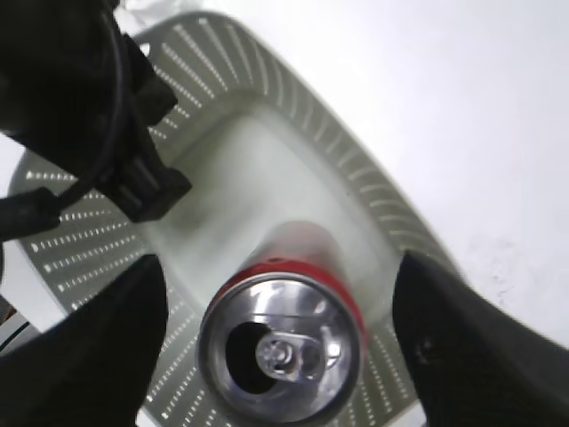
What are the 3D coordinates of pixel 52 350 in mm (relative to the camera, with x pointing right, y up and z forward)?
(-40, -26, 74)

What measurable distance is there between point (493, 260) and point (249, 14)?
264 mm

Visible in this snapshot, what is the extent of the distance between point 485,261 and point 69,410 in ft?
1.068

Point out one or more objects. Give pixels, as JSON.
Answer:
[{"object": "basket", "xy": [293, 98]}]

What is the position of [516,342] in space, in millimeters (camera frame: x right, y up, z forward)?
(40, -25, 77)

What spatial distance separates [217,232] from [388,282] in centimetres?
13.7

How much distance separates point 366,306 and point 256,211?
4.52 inches

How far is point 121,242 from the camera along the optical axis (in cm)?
29.5

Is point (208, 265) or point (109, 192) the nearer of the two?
point (109, 192)

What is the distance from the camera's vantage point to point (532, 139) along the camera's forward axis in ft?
1.080

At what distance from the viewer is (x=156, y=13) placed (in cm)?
33.6

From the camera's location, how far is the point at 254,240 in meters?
0.317

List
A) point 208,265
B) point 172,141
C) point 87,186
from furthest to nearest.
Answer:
point 208,265 > point 172,141 > point 87,186

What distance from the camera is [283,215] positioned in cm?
31.9

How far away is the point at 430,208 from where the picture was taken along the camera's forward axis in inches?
13.17

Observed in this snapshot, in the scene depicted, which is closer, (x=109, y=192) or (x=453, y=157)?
(x=109, y=192)

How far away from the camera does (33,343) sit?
78 mm

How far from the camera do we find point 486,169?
1.088 ft
